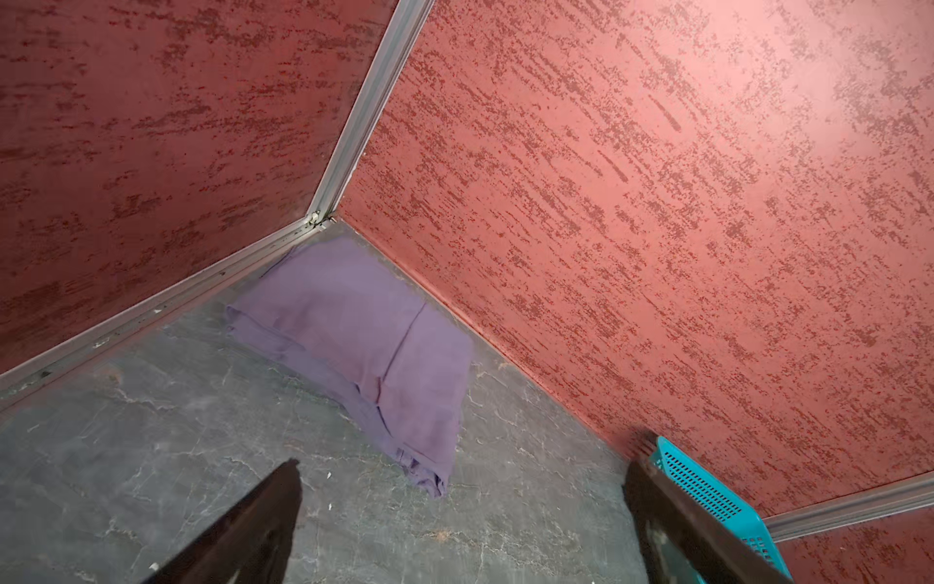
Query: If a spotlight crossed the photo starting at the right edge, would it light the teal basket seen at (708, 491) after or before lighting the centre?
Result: Before
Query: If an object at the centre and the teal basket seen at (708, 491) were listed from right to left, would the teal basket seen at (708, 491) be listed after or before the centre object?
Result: Before
